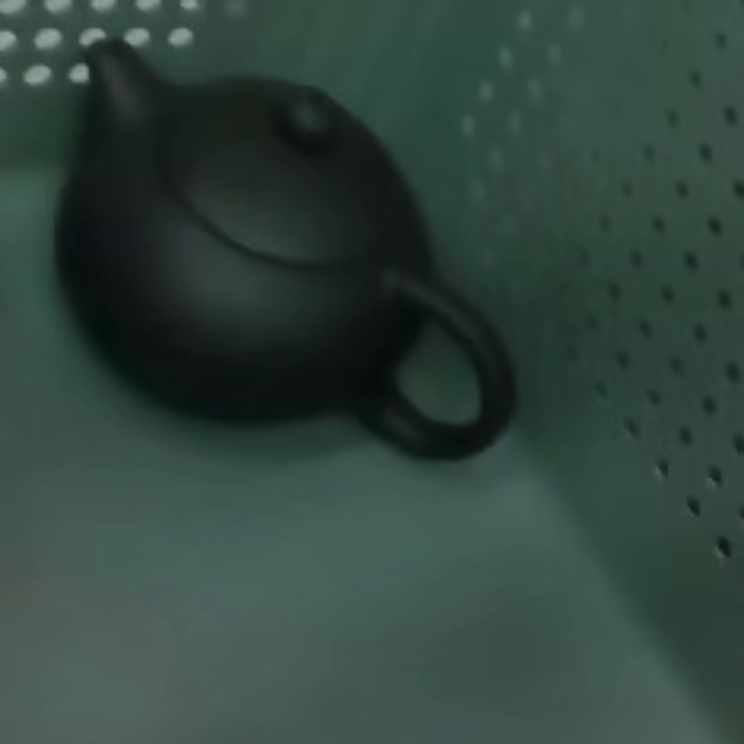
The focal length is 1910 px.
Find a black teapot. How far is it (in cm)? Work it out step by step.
Pixel: (264, 264)
Opposite edges: (58, 208), (449, 288)
Size in pixels = √((449 - 58)² + (288 - 208)²) = 399 px
Actual size ≈ 8.5 cm
Depth = focal length × actual size / size in pixels = 1910 × 8.5 / 399 = 40.7 cm
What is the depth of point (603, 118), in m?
0.415
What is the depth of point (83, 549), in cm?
37.5
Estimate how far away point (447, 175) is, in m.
0.459
